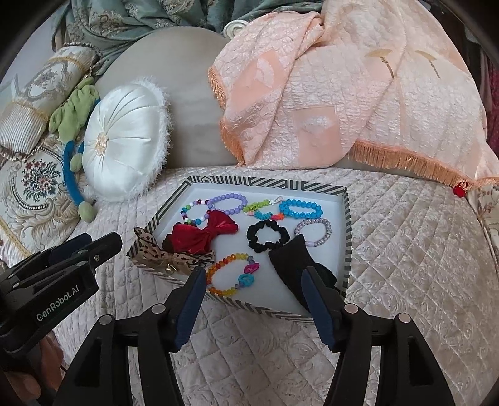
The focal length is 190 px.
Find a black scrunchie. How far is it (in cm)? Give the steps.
Pixel: (253, 244)
Edges: (248, 239), (286, 230)
Size in the image = sqrt((286 - 248)^2 + (239 - 230)^2) = 39 px
Actual size: about 5.9 cm
Depth = focal length * actual size / size in the image = 190 * 5.9 / 39 = 28.7 cm
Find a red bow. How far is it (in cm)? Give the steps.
Pixel: (186, 239)
Edges: (172, 245), (234, 222)
Size in the image = sqrt((234 - 172)^2 + (245 - 222)^2) = 66 px
Actual size: about 10.6 cm
Depth = focal length * actual size / size in the image = 190 * 10.6 / 66 = 30.5 cm
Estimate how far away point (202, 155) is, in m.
0.54
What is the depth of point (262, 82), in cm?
33.1
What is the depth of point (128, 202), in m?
0.47
